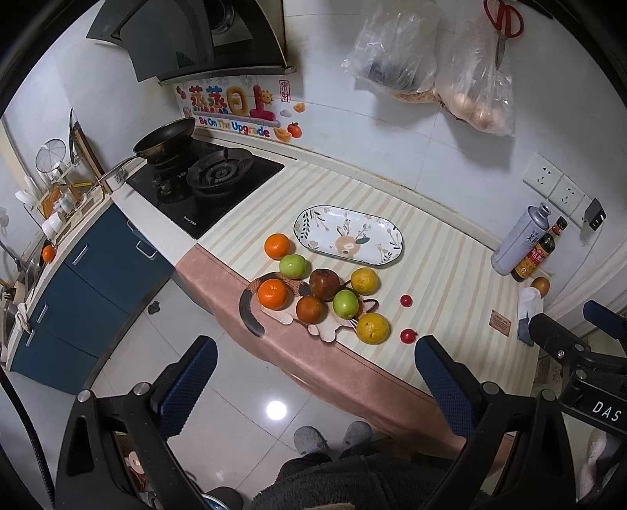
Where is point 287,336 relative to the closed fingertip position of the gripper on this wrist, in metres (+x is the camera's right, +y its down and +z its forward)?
(-0.057, 0.111, 0.355)

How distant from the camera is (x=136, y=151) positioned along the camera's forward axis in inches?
28.47

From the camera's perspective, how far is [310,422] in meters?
1.026

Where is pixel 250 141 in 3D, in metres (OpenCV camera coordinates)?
(-0.270, -0.524, 0.885)

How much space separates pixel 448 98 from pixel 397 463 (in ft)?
2.253

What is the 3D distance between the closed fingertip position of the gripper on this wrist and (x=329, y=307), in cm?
39.4

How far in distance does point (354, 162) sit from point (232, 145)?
1.897ft

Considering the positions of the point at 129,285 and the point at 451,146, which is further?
the point at 129,285

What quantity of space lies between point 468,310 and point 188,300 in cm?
149.4

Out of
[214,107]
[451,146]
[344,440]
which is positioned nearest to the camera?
[451,146]

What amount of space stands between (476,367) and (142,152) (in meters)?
1.321

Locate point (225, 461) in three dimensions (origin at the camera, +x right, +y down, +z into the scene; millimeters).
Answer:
(-462, 1008, 878)

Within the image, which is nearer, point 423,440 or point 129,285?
point 423,440

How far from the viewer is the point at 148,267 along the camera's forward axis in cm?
123.3

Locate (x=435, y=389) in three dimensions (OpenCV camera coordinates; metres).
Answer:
(0.053, 0.054, 0.087)

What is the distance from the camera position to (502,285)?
53.6 centimetres

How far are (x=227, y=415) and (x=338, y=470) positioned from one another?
0.980 meters

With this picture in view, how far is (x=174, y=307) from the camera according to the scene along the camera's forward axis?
1.362 m

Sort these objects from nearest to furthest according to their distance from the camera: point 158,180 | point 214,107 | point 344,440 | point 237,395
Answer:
point 158,180
point 214,107
point 344,440
point 237,395

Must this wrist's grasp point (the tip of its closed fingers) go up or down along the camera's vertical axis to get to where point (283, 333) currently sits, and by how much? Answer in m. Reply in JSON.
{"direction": "down", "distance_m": 0.106}

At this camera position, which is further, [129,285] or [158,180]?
[129,285]

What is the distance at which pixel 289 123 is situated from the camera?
73.2 centimetres

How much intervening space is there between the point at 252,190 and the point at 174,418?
0.748 m

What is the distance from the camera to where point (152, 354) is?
3.862ft

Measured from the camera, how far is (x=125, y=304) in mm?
1157

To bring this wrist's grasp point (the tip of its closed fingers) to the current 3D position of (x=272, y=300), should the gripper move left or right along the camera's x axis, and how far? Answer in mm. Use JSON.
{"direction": "left", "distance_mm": 87}

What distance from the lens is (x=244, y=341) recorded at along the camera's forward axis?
2.009ft
